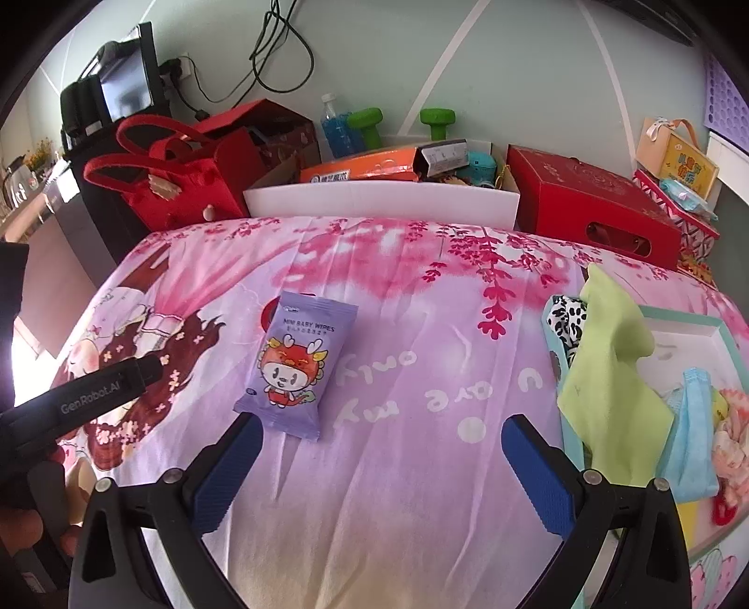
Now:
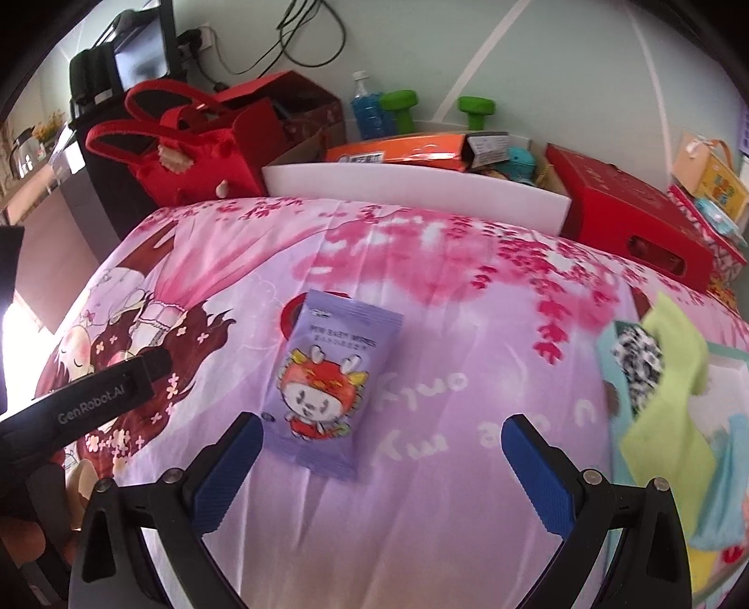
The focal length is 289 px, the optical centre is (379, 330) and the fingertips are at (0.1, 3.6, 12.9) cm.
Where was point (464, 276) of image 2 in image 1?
[416, 272]
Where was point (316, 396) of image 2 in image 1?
[287, 371]
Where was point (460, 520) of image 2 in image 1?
[412, 473]
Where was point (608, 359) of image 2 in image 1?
[548, 330]
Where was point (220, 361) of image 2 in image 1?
[214, 356]
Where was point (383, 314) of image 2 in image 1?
[341, 306]
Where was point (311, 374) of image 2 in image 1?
[283, 354]
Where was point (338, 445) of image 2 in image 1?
[306, 411]
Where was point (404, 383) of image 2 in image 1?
[362, 362]
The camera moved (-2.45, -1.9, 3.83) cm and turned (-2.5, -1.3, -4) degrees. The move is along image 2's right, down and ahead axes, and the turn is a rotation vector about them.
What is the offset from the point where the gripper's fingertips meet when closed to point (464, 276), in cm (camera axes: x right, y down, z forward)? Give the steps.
Same point in image 1: (416, 272)
Lens distortion: too large to triangulate
Depth by eye ≈ 22.8 cm
Right of the camera ≈ 7.0 cm
Down from the camera ≈ -4.5 cm
Offset = (right, down, depth) - fingertips = (7.0, -4.5, 22.8) - (0.1, 3.6, 12.9) = (6.9, -8.1, 9.9) cm
Between the fingers? no
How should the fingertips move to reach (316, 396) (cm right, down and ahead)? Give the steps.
Same point in image 1: (287, 371)
Lens distortion: small
Without the rotation = (287, 371) rotated by (2.5, 1.3, 4) degrees = (292, 352)
Parallax in y = 352 - 396 = -44 px
Pixels from centre = 352 - 330 = 22 px
Depth = (focal length · move down - pixels from centre · move ahead) / parallax = (289 · (-1.9) - 22 · 3.83) / (-44) = (-549.1 - 84.26) / (-44) = -633.36 / (-44) = 14.4 cm
Right of the camera = (x - centre x) · depth / focal length = (316 - 379) · 14.4 / 289 = -3.1 cm
Down from the camera = (y - centre y) · depth / focal length = (396 - 330) · 14.4 / 289 = 3.3 cm
Offset = (right, down, depth) - fingertips = (-3.1, 3.3, 14.4) - (0.1, 3.6, 12.9) = (-3.2, -0.3, 1.5) cm
Between the fingers? no
